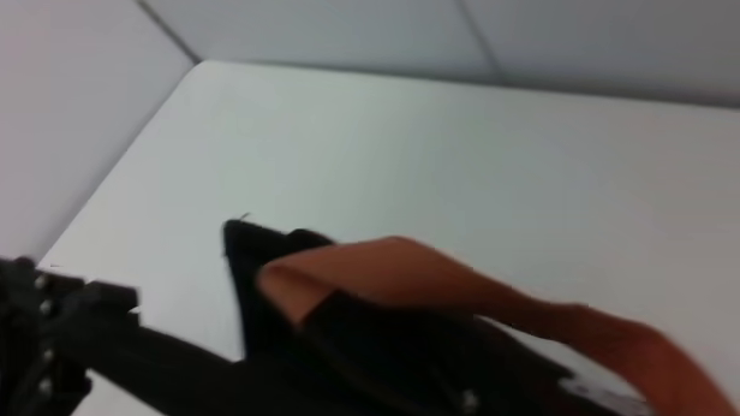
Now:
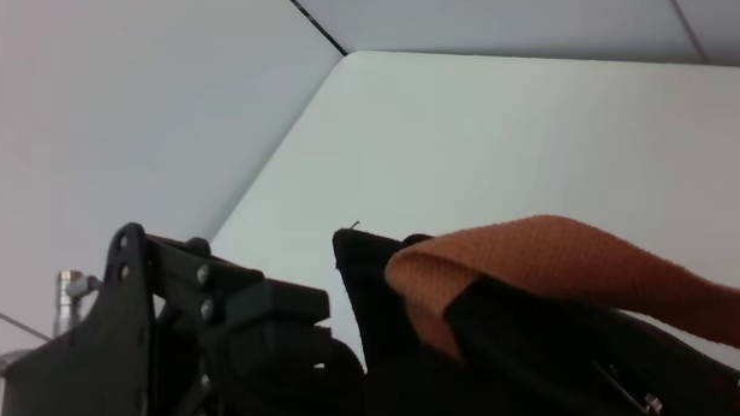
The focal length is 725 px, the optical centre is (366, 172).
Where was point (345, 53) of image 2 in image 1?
[197, 61]
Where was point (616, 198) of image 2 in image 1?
[426, 199]
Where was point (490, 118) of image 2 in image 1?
[327, 126]
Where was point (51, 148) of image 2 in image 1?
out of view
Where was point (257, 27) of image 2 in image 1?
[107, 31]
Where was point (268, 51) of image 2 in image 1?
[118, 55]
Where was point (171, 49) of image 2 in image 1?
[15, 50]
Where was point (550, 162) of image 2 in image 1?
[376, 167]
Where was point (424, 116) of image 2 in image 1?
[269, 122]
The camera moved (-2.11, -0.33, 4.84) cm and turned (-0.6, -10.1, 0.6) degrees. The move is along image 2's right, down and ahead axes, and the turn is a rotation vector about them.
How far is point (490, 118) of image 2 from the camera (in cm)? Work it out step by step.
In image 1: (327, 126)
Lens distortion: small
Without the rotation = (327, 126) rotated by (0.6, 10.1, -0.6) degrees = (455, 118)
Shift in x = 455 - 490 = -35 px
Pixels from centre = 455 - 366 = 89 px
Depth = (focal length · move right - pixels from centre · move ahead) / shift = (725 · (-2.11) - 89 · 4.84) / (-35) = (-1529.75 - 430.76) / (-35) = -1960.51 / (-35) = 56.0 cm
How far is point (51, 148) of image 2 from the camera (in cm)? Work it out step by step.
In image 1: out of view, so can't triangulate
Depth by eye ≈ 65.5 cm
